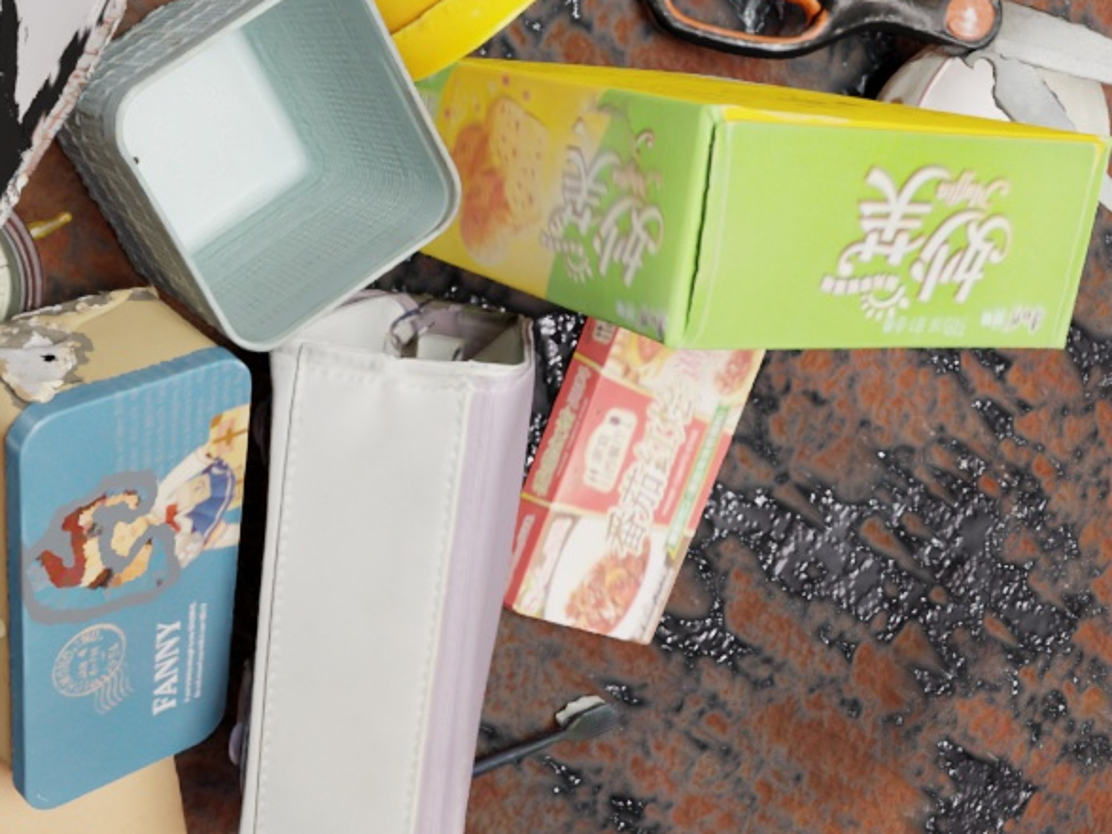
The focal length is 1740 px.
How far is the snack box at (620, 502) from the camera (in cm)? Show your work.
Opposite edges: (671, 348), (564, 626)
Actual span ≈ 12.4 cm
Span in pixels = sqrt((671 - 564)^2 + (626 - 348)^2) = 298 px
Distance = focal length * actual span / span in pixels = 1740 * 12.4 / 298 = 72.4 cm
